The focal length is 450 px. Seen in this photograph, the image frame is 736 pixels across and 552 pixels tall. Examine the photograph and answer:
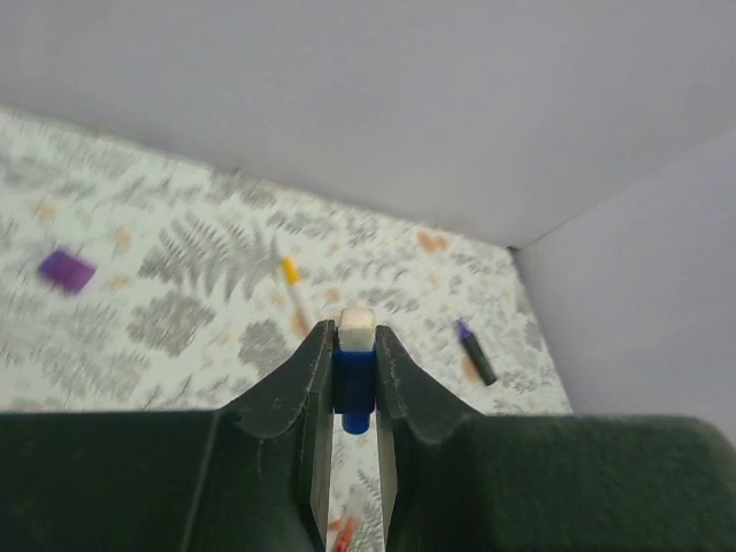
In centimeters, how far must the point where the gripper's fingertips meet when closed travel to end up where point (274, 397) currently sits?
6.6

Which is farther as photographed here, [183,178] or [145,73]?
[183,178]

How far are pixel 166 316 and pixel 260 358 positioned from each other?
0.091 m

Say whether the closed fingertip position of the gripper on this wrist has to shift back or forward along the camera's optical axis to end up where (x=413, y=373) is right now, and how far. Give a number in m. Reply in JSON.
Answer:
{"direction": "back", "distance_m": 0.050}

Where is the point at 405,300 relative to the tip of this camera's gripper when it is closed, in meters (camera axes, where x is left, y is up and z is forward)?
(-0.062, -0.009, 0.444)

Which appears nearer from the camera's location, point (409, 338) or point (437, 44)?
point (437, 44)

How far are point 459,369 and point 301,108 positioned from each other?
37.8 centimetres

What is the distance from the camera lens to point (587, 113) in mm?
572

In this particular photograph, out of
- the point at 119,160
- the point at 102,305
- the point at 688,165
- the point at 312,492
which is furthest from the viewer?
the point at 688,165

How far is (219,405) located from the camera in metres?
0.375

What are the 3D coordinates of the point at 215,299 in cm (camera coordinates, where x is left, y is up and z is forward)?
(13.3, -1.8, 41.7)

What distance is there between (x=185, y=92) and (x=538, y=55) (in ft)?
1.182

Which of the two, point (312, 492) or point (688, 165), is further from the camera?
point (688, 165)

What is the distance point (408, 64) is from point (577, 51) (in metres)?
0.189

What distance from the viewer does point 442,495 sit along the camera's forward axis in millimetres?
47

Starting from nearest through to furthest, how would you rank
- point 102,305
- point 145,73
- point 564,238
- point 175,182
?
point 102,305 → point 145,73 → point 175,182 → point 564,238

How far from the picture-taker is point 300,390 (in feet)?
0.294

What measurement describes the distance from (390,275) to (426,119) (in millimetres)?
200

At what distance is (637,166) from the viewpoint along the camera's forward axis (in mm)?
717

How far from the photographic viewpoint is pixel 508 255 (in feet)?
2.829

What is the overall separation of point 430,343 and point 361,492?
8.80 inches

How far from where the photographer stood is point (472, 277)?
0.732 metres

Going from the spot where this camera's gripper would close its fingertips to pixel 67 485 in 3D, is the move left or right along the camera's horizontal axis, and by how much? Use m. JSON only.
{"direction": "left", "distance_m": 0.019}

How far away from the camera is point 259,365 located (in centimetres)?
41.4

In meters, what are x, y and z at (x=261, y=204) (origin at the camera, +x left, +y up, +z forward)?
(0.110, 0.086, 0.511)

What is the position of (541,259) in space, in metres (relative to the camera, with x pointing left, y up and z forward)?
(-0.353, 0.040, 0.873)

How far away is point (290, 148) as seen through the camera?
1.683ft
